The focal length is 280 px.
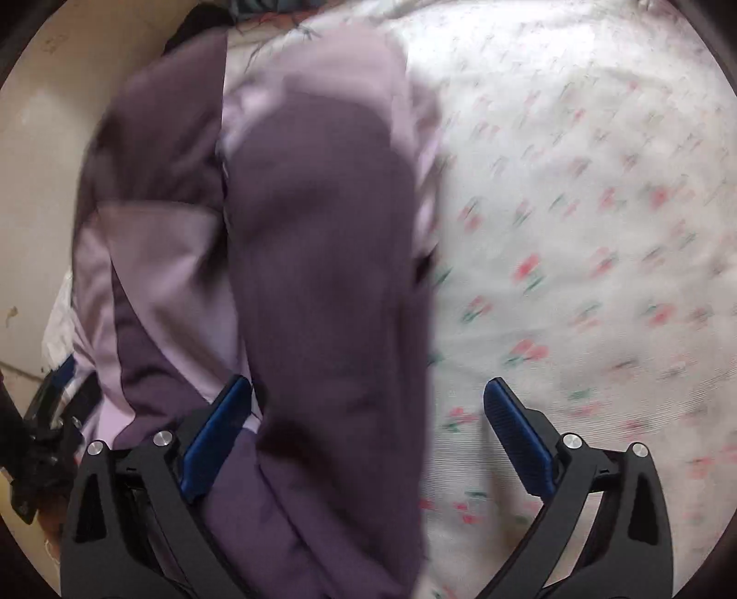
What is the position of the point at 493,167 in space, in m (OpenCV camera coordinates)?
(0.079, -0.084, 0.152)

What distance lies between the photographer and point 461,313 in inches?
5.25

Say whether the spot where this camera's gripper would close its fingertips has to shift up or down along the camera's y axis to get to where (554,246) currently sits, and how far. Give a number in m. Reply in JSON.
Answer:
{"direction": "up", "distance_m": 0.063}

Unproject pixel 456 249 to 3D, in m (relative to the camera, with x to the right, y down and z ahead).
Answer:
(0.048, -0.027, 0.147)

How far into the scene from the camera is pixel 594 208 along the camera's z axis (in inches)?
4.28

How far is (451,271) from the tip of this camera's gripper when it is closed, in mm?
68

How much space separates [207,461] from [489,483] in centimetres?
11.7

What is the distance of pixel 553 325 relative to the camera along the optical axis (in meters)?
0.109

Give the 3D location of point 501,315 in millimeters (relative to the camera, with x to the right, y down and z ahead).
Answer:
(62, 7, 123)

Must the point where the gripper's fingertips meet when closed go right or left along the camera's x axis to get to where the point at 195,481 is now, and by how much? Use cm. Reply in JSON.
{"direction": "left", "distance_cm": 4.8}

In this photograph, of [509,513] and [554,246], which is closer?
[509,513]

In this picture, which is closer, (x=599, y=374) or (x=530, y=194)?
(x=599, y=374)

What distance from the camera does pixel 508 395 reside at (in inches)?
3.56

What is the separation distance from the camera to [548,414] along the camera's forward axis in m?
0.099

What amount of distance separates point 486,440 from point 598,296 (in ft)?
0.279

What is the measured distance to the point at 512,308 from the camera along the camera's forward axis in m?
0.121

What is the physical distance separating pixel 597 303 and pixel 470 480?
10.2cm

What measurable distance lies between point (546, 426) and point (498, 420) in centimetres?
2.4

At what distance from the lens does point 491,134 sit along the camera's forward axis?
0.535 ft

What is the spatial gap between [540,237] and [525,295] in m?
0.033

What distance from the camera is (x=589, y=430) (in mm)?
86

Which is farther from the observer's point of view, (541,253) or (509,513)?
(541,253)

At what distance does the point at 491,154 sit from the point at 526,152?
25mm

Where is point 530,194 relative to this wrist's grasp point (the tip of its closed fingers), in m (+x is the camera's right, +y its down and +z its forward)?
(0.090, -0.096, 0.004)

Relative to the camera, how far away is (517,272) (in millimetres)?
125
